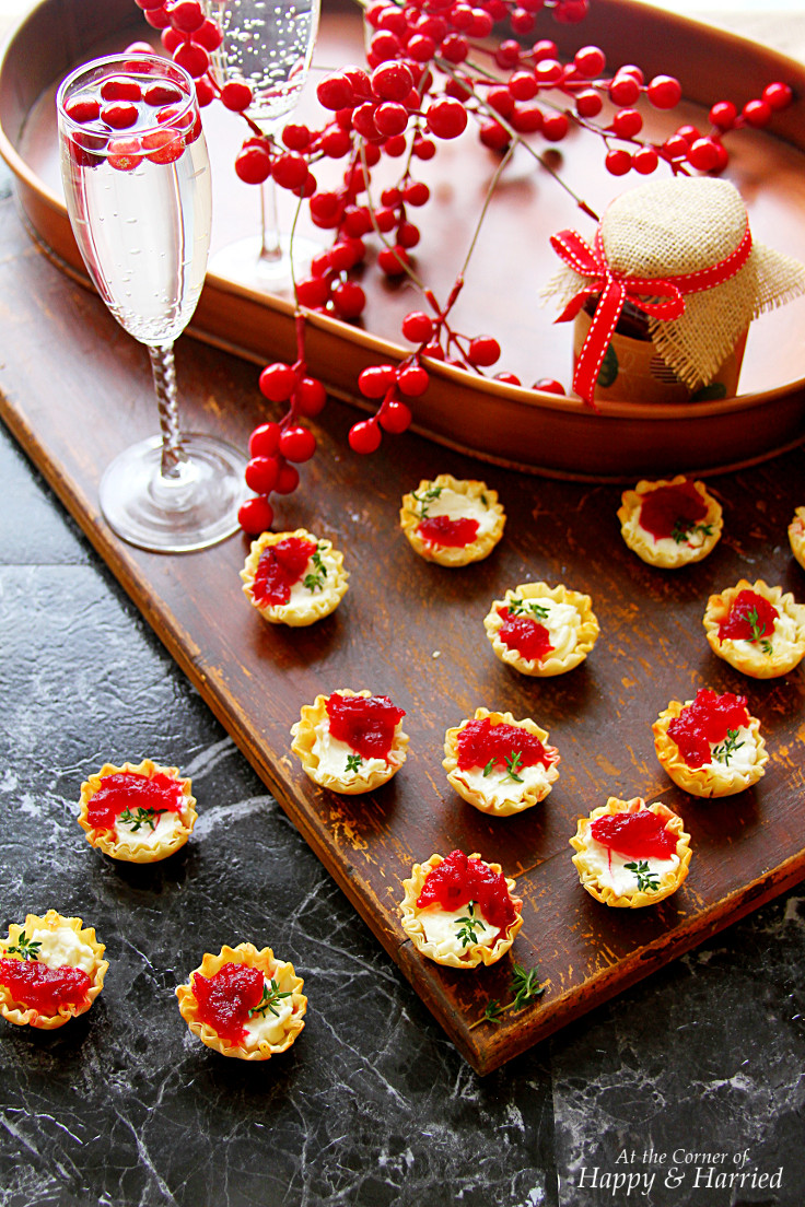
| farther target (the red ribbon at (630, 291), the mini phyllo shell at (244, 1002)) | the red ribbon |
